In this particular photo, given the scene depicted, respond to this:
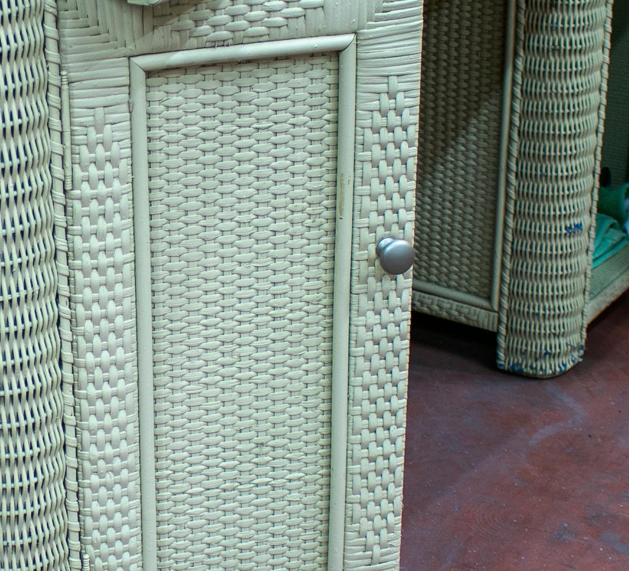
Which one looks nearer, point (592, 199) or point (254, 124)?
point (254, 124)

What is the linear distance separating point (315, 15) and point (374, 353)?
12.6 inches

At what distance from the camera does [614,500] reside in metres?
1.85

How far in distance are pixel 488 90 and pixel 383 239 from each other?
2.56 ft

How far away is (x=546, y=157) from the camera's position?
6.55ft

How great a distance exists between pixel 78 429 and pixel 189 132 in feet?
0.87

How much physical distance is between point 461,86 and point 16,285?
1.04 meters

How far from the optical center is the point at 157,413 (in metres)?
1.28

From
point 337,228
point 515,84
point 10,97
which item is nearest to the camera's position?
point 10,97

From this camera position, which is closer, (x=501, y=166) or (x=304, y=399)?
(x=304, y=399)

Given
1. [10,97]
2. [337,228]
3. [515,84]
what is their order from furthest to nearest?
[515,84] → [337,228] → [10,97]

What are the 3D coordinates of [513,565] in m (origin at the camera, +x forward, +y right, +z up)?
(1.73, 0.22, -0.32)

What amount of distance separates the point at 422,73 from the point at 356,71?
2.88 feet

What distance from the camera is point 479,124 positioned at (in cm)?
206

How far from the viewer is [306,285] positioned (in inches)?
51.5

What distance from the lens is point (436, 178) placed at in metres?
2.12

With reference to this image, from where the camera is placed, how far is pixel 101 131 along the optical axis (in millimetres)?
1156

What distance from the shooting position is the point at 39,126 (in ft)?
3.68

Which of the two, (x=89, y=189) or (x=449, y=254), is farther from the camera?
(x=449, y=254)

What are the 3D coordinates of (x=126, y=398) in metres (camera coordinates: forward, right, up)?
(1.25, -0.16, -0.10)

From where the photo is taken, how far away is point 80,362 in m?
1.21

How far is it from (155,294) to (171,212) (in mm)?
73

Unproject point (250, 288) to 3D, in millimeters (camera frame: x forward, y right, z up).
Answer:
(1285, -55, -3)
